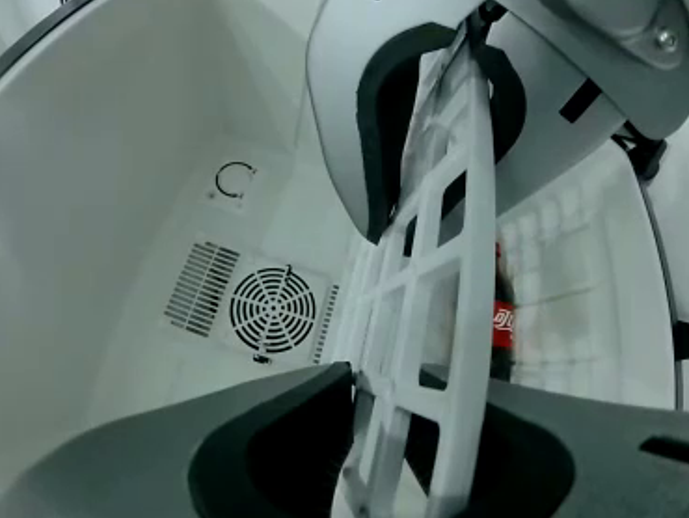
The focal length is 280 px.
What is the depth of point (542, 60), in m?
0.064
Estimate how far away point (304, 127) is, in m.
0.276
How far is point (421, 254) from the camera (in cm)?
9.7
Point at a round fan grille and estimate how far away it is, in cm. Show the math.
Location: (272, 310)
Opposite edges: (229, 310), (315, 310)
Apparent size = 315 − 229 = 86 px
True size ≈ 8.1 cm
Distance = focal length × true size ÷ apparent size = 280 × 8.1 ÷ 86 = 26.4 cm
